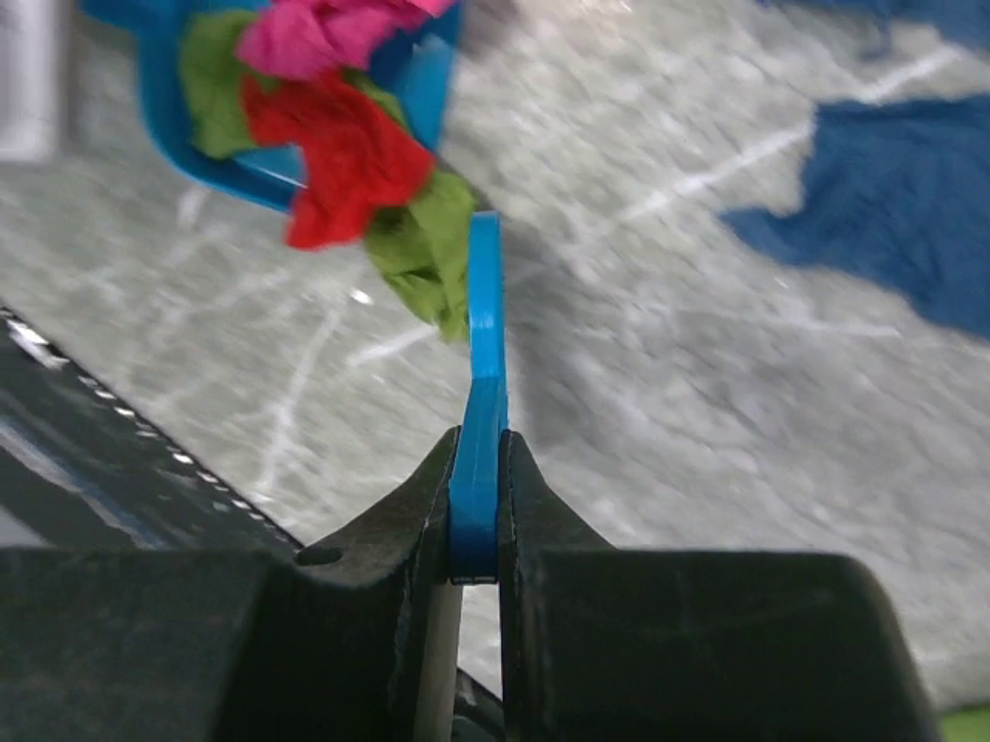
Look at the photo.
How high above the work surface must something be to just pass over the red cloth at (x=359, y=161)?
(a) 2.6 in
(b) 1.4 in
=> b
